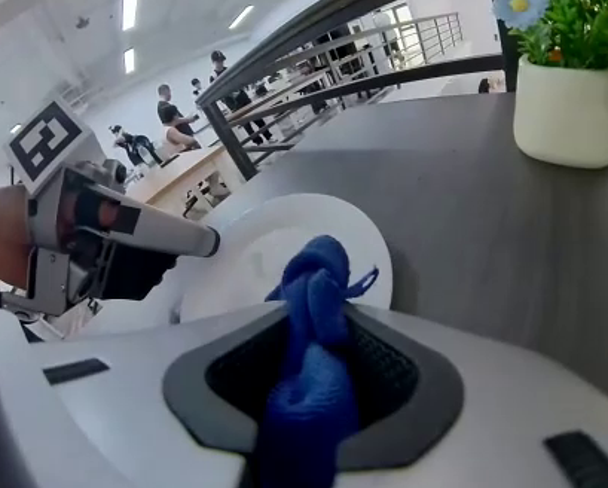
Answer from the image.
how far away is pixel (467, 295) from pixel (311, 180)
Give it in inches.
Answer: Around 12 in, point to point.
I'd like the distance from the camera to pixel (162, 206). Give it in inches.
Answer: Around 32 in.
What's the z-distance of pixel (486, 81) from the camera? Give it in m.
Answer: 4.49 m, roughly.
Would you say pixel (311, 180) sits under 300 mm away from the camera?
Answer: Nope
